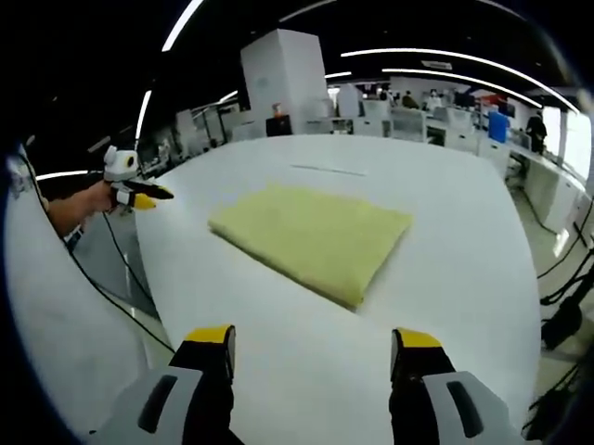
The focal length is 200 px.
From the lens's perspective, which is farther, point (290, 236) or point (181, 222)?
point (181, 222)

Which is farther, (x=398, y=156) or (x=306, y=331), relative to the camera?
(x=398, y=156)

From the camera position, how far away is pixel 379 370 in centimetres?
14.6

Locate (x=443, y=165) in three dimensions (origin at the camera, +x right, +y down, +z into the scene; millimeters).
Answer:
(455, -236, 508)

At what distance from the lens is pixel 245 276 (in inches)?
10.90

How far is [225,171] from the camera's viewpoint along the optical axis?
0.805m

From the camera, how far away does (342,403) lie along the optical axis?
0.415ft

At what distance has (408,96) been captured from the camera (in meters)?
3.917

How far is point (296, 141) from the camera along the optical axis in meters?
1.047

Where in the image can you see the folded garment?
[316, 236]

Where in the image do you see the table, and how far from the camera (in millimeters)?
(445, 241), 258 millimeters

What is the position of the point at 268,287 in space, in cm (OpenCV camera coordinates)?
(-5.0, 6.9, 25.3)

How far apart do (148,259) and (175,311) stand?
0.755 ft

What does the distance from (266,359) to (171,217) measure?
0.561 m

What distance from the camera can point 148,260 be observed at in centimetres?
35.5

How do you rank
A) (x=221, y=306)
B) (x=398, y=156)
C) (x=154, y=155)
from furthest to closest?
1. (x=154, y=155)
2. (x=398, y=156)
3. (x=221, y=306)

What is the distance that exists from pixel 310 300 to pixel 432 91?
6.294m

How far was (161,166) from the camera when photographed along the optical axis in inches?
158.82

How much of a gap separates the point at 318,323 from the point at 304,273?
7.5cm
